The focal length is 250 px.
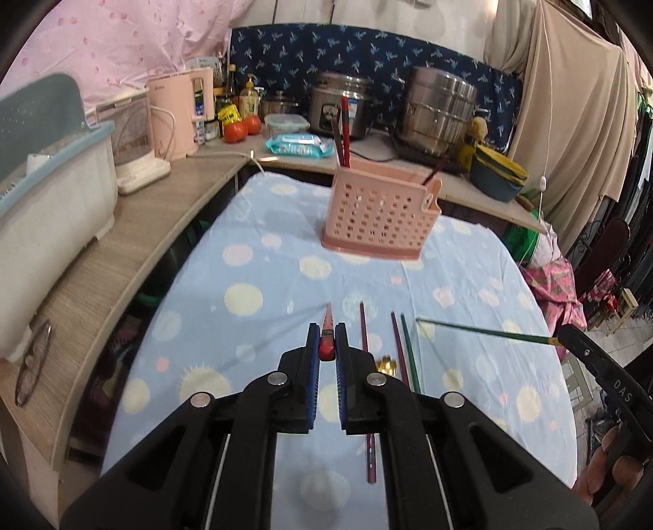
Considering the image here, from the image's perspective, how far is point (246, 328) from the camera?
291 millimetres

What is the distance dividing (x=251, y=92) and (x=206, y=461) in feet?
3.766

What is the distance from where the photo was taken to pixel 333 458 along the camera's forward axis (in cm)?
19.6

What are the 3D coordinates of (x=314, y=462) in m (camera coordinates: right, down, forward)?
(-0.012, 0.196, 0.190)

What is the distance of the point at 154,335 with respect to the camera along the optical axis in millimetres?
255

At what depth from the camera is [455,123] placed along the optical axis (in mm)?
687

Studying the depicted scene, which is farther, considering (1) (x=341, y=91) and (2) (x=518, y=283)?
(1) (x=341, y=91)

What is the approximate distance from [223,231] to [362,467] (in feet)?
1.326

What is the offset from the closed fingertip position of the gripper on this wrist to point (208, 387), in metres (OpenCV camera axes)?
(-0.129, 0.099, 0.097)

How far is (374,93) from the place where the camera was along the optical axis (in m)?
0.966

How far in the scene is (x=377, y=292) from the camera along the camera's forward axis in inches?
14.49

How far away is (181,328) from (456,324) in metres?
0.389

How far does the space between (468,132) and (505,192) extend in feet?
1.035

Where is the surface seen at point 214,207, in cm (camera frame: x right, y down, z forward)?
(-24.4, -12.3, 49.8)

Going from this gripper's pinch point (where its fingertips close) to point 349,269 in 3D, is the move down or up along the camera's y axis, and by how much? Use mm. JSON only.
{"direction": "up", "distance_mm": 27}

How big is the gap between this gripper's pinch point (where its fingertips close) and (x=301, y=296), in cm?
21.4

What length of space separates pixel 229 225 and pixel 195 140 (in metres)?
0.353

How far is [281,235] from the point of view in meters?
0.423

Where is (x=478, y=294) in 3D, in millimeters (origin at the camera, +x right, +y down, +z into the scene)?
(279, 56, 400)

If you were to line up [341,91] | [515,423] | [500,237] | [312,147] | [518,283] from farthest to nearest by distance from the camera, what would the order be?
[500,237]
[341,91]
[312,147]
[518,283]
[515,423]

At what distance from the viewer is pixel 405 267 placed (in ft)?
1.384

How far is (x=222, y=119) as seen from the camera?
811mm

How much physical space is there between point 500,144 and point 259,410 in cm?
133.7

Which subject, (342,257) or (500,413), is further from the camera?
(342,257)

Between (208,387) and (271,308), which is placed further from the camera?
(271,308)

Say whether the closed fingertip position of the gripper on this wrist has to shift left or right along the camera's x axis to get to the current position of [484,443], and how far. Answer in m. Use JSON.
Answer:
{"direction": "right", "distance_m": 0.041}

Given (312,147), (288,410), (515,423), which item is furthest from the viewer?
(312,147)
